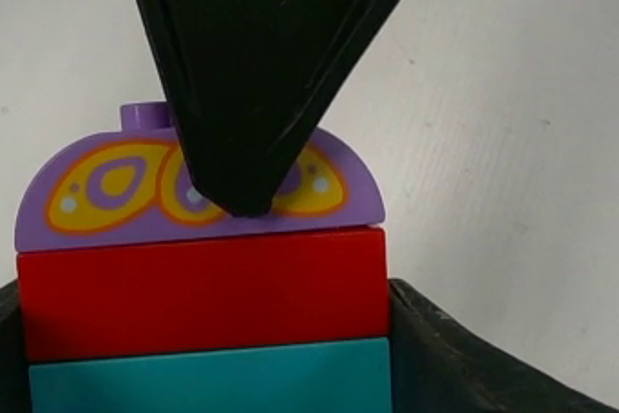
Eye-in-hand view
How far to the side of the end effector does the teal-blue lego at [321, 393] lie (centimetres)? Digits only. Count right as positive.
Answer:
2.1
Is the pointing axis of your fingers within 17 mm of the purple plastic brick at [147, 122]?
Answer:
No.
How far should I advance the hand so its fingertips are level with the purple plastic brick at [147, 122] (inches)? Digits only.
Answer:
0.6
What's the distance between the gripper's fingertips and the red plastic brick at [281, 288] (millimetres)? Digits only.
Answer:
32
